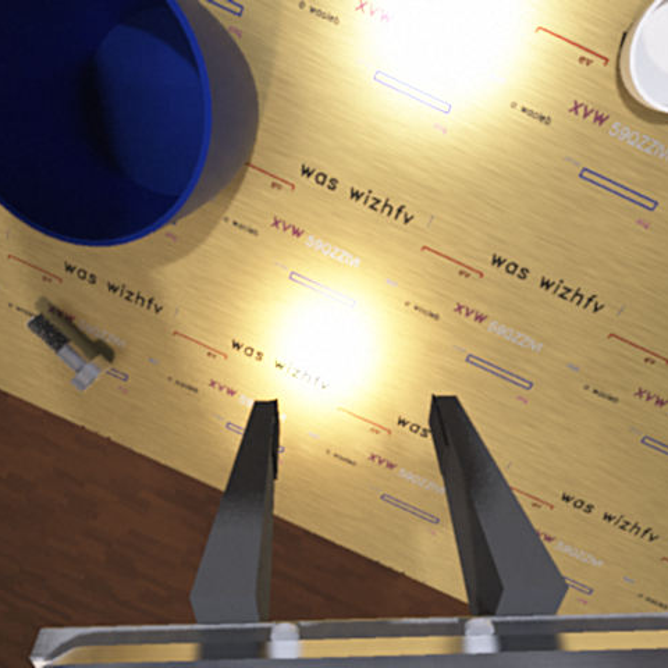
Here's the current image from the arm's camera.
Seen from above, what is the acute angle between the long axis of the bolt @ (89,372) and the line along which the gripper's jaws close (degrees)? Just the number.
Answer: 48
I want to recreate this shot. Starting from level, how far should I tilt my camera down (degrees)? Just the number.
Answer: 67
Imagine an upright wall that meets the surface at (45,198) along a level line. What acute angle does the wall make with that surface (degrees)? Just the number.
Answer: 1
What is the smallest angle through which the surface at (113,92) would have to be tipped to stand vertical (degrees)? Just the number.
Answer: 90
